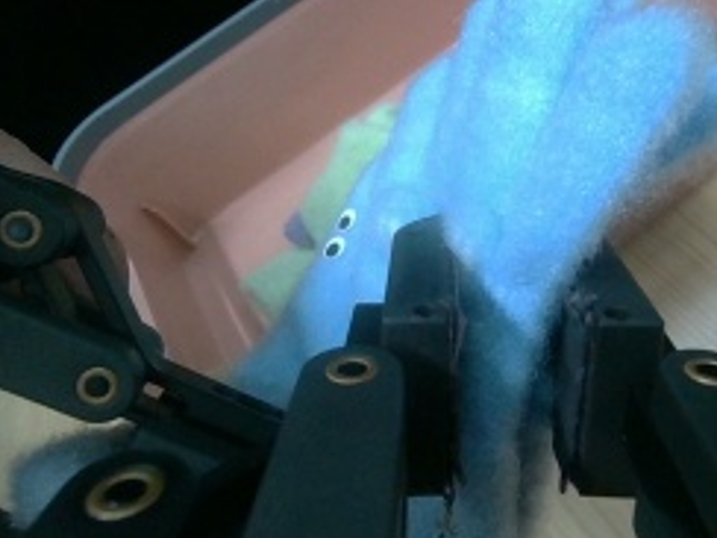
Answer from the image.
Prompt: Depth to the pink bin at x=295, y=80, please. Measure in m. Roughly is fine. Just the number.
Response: 0.34

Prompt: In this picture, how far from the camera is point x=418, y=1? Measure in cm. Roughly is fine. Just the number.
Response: 35

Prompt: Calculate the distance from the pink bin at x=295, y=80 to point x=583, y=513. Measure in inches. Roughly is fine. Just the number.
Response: 10

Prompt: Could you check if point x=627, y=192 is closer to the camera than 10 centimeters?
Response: yes

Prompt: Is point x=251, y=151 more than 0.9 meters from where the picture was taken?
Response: no

